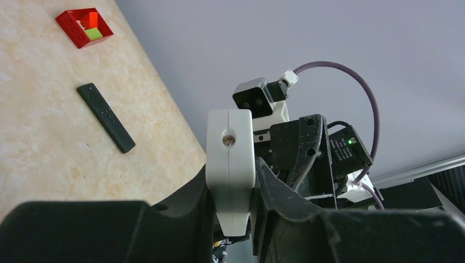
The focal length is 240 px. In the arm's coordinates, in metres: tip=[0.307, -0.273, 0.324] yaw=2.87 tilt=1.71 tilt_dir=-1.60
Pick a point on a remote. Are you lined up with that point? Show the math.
Remote: pixel (88, 90)
Going straight down, the gripper lands: below the picture
Offset right in the picture ≈ -0.072 m
Offset up in the picture ≈ 0.300 m
Picture right, in the arm's axes = (cos(yaw), sin(yaw)) = (cos(2.87), sin(2.87)) = (-0.963, 0.268)
Picture up, in the arm's axes = (-sin(yaw), cos(yaw)) = (-0.268, -0.963)
Move = offset right × picture right + offset up × picture up = -0.072 × (-0.963, 0.268) + 0.300 × (-0.268, -0.963) = (-0.011, -0.308) m
Goal = tip + move = (0.307, -0.273) + (-0.011, -0.308) = (0.296, -0.581) m
Length of the move = √((-0.011)² + (-0.308)²) = 0.308 m
Lined up (within 0.02 m)? 0.308 ≥ 0.02, so no
